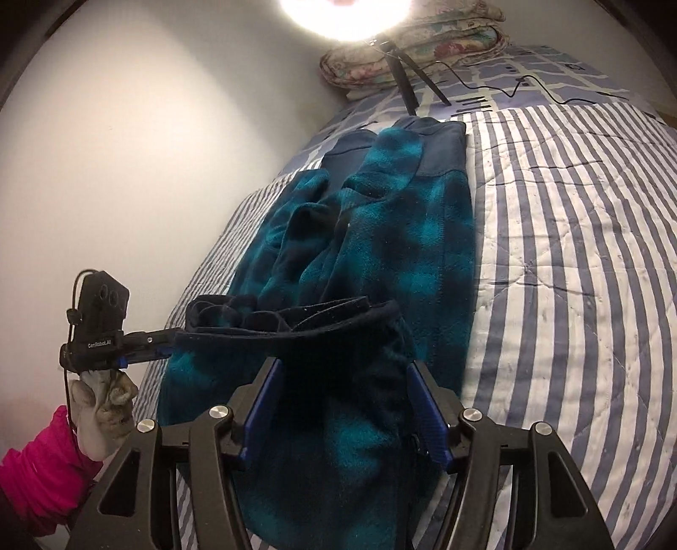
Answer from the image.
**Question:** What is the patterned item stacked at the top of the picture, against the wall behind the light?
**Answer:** A folded floral quilt or blanket.

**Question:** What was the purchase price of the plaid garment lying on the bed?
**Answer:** The photo cannot show that.

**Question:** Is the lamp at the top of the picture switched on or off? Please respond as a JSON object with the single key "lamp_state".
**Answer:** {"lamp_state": "on"}

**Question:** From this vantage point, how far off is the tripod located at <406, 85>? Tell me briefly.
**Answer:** Estimated at 0.396 m.

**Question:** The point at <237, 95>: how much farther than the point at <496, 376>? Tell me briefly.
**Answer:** 0.450 m more distance.

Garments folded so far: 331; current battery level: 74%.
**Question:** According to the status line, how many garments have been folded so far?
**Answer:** A total of 331 garments have been folded so far.

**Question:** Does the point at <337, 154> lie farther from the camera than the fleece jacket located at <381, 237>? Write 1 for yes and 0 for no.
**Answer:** 1

